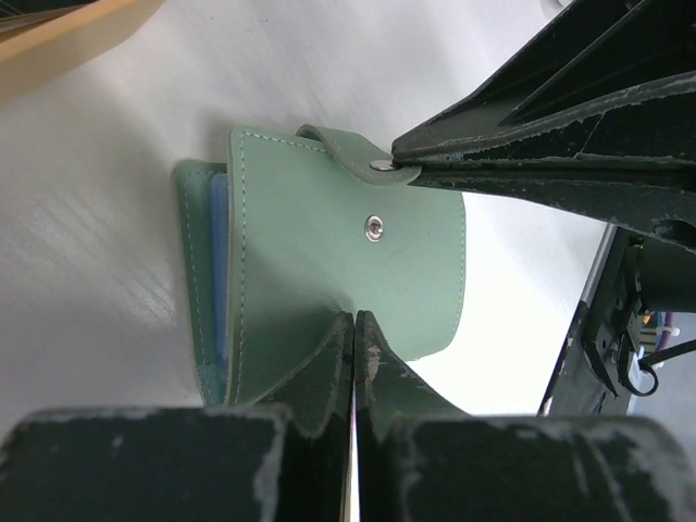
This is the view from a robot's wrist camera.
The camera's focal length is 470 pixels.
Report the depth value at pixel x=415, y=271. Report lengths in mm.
I'd say 170 mm.

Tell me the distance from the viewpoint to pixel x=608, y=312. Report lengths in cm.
It's roughly 32.5 cm from the lens.

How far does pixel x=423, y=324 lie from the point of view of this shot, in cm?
Pixel x=423, y=324 sits about 17.6 cm away.

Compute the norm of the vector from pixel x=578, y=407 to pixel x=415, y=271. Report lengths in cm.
I'd say 20.9 cm.

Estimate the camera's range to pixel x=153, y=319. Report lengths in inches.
Roughly 5.1 in from the viewpoint.

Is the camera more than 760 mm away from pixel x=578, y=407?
no

